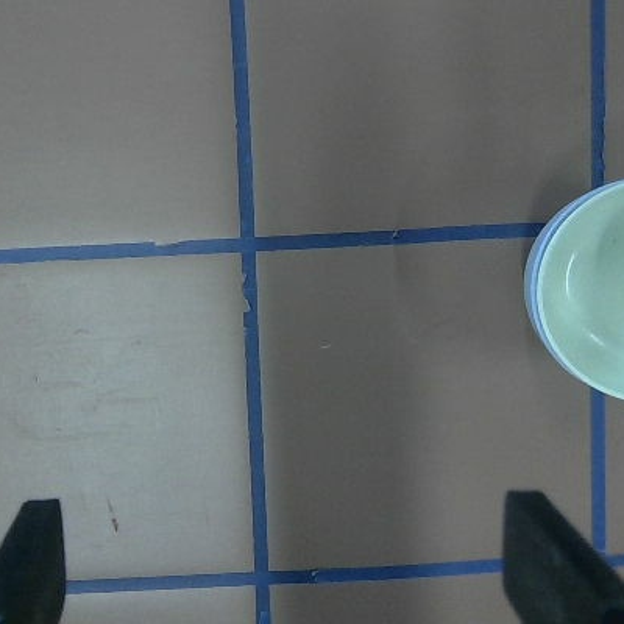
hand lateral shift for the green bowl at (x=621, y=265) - right by 254 millimetres
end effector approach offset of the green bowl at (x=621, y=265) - 333 millimetres
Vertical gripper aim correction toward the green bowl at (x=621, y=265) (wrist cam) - up
